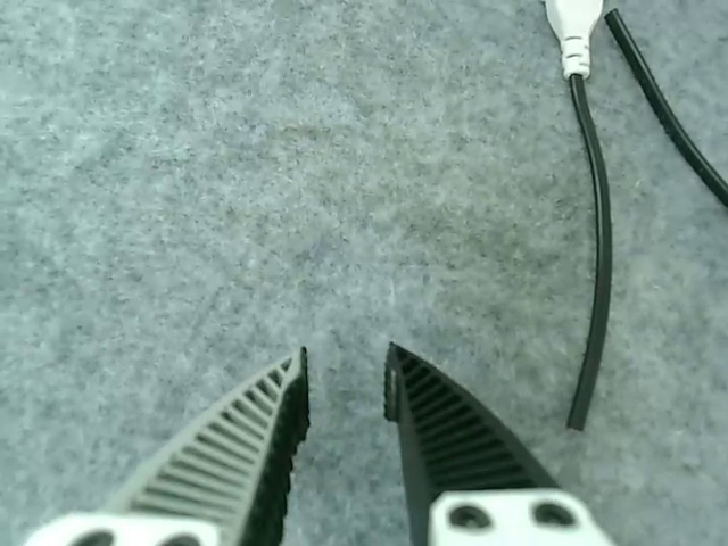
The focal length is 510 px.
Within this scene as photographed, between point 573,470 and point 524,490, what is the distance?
0.284ft

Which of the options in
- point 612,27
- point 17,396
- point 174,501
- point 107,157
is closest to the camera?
point 174,501

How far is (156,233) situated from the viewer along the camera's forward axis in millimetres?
158

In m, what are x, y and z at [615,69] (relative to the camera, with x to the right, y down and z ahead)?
(0.099, -0.079, 0.200)

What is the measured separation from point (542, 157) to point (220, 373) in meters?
0.132

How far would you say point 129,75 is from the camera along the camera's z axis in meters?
0.171

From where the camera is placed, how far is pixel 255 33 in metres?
0.183

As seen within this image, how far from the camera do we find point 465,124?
0.184 metres

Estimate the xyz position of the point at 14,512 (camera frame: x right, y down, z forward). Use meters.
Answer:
(-0.092, 0.063, 0.135)

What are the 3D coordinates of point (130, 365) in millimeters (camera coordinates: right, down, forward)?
(-67, 27, 148)

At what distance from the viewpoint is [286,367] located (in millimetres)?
120

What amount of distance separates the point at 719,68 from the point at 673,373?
0.130 metres

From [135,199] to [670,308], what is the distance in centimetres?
18.0

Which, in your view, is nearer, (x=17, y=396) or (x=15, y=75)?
(x=17, y=396)

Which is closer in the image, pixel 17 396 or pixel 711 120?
pixel 17 396

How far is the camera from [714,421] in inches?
6.62

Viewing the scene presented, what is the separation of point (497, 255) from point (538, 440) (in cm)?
6.0

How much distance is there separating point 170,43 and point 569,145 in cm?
14.5

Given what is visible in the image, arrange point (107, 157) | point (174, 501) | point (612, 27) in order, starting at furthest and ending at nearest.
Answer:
1. point (612, 27)
2. point (107, 157)
3. point (174, 501)

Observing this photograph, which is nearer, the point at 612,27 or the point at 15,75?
the point at 15,75

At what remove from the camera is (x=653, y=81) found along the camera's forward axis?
0.195 m

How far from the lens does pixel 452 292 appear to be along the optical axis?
167mm

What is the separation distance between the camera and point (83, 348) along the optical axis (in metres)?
0.148
